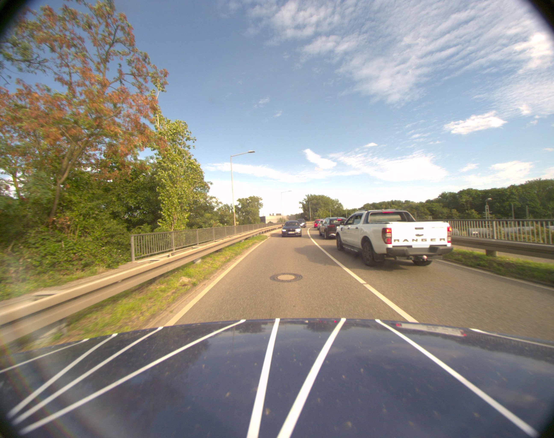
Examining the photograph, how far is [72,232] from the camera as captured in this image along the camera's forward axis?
6615 millimetres

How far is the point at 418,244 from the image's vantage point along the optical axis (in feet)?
16.2

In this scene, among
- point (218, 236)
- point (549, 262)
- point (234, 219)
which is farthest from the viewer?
point (234, 219)

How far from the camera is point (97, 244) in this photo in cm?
724

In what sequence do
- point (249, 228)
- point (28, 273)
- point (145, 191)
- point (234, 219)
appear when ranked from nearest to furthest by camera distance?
point (28, 273), point (145, 191), point (234, 219), point (249, 228)

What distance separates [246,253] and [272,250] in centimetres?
153

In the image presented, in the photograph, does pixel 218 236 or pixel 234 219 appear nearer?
pixel 218 236

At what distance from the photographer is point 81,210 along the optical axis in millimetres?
6770

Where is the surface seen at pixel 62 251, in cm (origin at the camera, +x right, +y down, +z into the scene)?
(-669, 95, 603)

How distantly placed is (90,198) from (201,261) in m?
5.75

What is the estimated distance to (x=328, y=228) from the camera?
46.0ft

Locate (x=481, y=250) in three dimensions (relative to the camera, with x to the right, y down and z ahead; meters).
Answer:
(6.21, 0.90, 5.95)

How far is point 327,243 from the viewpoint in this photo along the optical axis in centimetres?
1267

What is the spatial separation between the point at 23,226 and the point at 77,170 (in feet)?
8.84

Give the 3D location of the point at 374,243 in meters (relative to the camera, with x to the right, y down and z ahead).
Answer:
(2.77, 0.63, 5.61)

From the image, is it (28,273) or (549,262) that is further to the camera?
(28,273)

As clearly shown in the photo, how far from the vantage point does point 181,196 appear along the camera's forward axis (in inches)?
430

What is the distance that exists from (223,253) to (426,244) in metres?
7.42

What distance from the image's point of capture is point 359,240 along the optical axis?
6775 mm

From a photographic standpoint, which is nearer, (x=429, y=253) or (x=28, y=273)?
(x=429, y=253)

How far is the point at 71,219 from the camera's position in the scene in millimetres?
6555

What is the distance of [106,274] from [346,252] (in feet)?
30.7

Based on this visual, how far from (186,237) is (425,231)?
1266 centimetres
